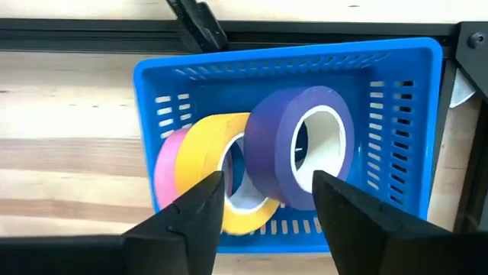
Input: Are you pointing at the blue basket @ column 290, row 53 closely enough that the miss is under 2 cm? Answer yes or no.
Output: no
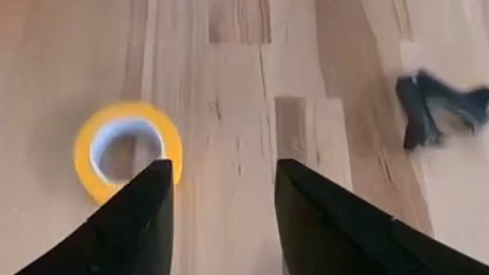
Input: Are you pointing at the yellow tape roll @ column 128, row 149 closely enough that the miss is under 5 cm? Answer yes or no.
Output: no
